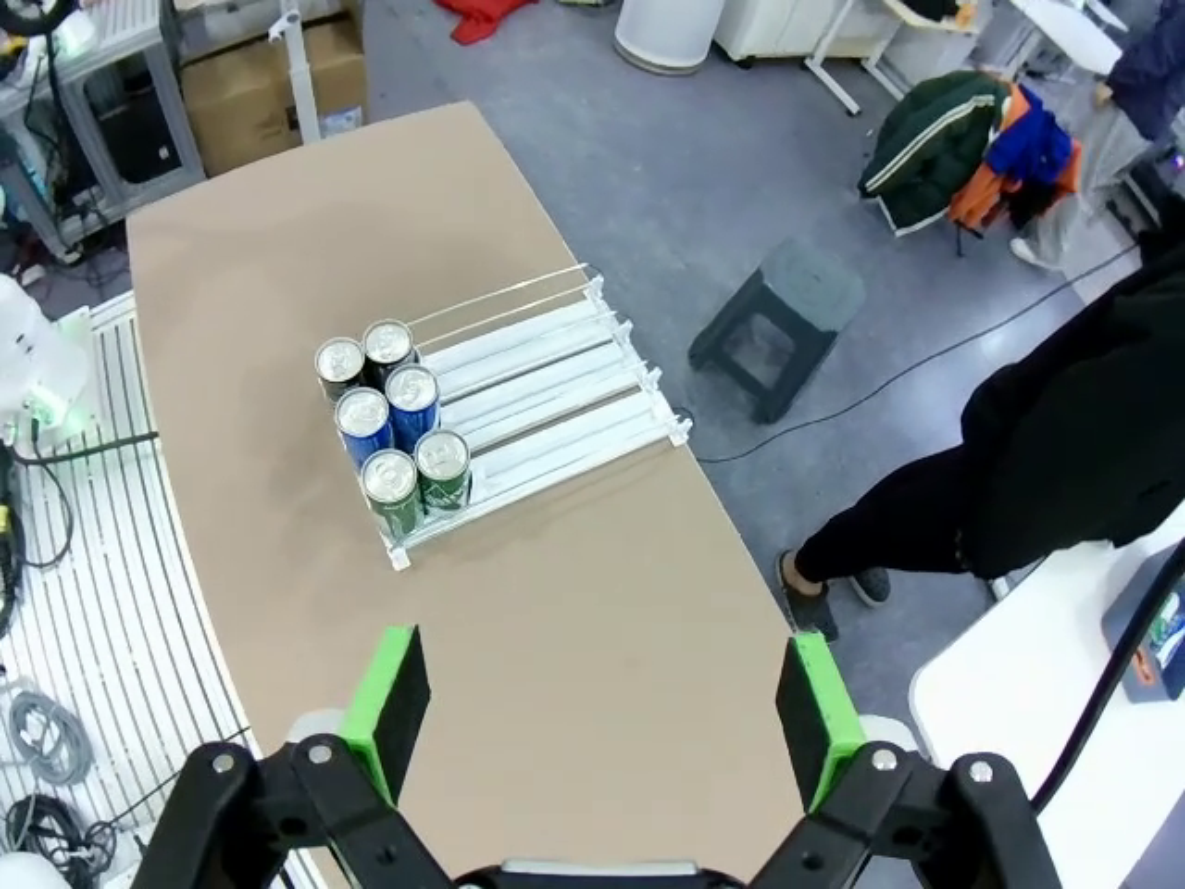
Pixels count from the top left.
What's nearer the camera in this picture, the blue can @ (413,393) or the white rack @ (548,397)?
The blue can.

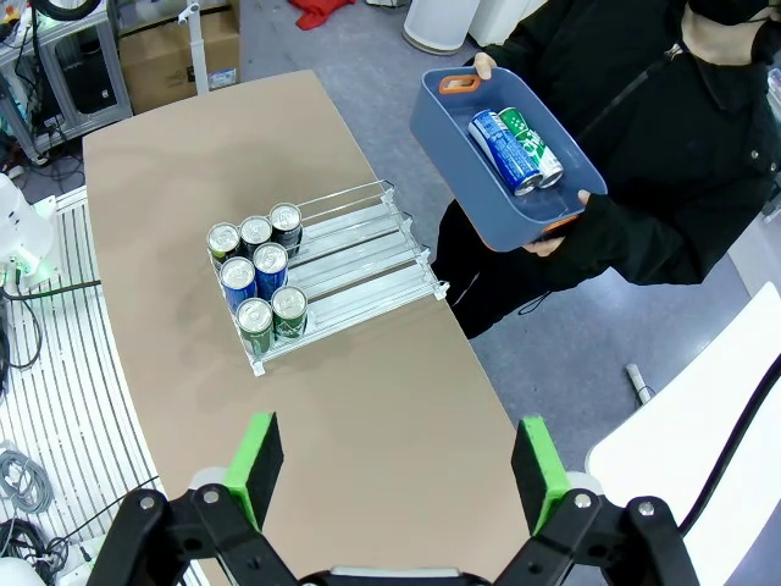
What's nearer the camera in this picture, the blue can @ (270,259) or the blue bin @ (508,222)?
The blue bin.

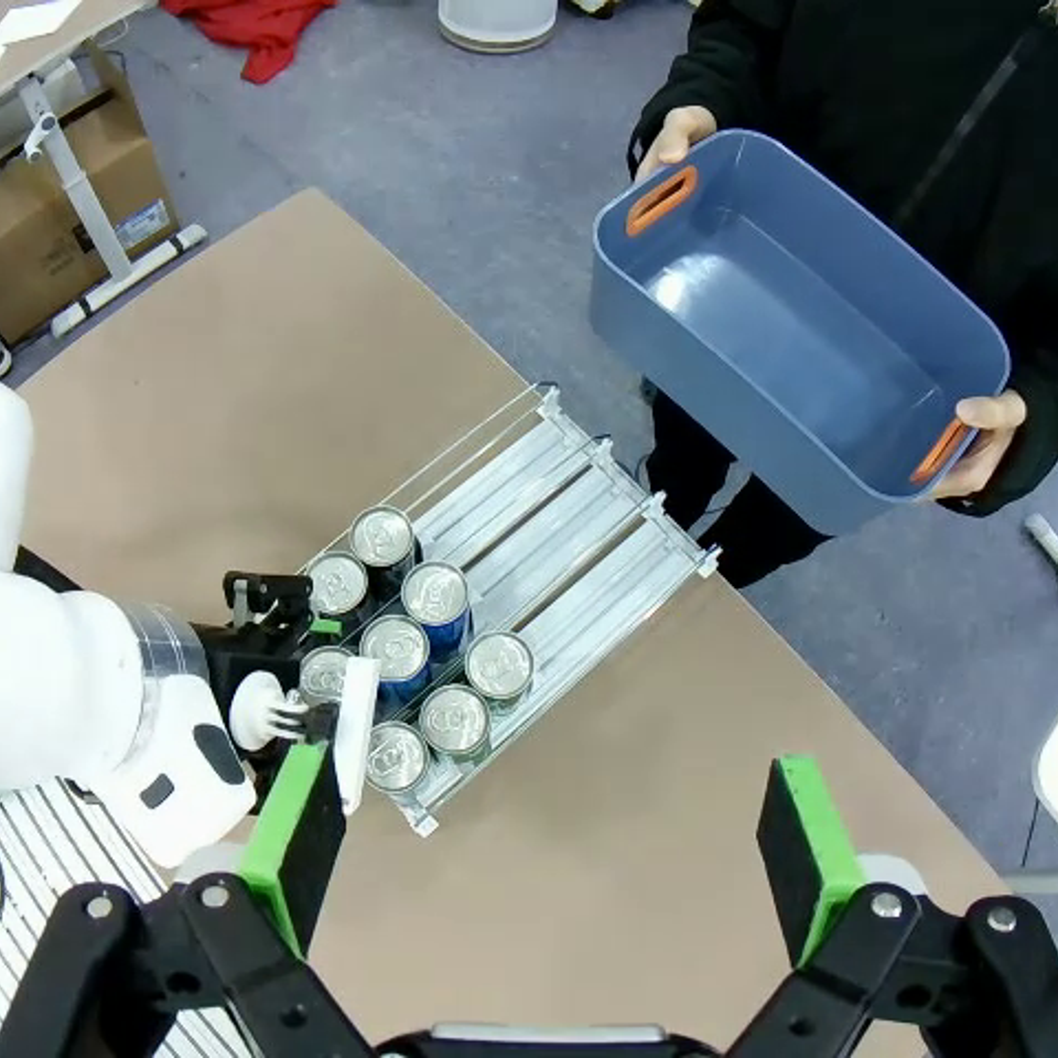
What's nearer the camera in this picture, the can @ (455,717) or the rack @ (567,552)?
The can.

